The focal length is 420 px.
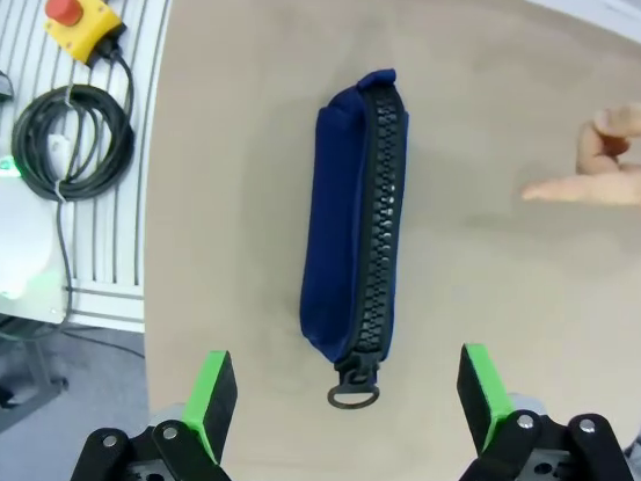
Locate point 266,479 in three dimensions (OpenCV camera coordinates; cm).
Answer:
(-5.8, 24.2, 37.9)

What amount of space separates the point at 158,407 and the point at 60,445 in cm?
138.0

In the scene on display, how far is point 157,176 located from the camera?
1.129ft

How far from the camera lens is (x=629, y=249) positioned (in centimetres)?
37.6

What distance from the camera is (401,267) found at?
1.193 feet

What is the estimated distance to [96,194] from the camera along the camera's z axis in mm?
445

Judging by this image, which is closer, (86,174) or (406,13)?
(406,13)

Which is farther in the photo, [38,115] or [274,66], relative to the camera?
[38,115]

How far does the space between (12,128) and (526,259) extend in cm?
64.7

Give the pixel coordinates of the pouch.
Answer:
(340, 252)

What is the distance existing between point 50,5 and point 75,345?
3.871ft

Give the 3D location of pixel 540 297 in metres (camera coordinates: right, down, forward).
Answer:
(0.217, 0.057, 0.375)

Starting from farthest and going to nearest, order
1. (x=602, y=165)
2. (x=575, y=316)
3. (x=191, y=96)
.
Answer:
(x=575, y=316)
(x=191, y=96)
(x=602, y=165)

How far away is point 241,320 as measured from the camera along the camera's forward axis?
0.36m

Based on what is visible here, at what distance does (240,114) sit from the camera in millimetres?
342

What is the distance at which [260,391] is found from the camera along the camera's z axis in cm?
36.9

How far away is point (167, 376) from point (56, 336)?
3.762ft

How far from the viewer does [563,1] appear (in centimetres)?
31.7
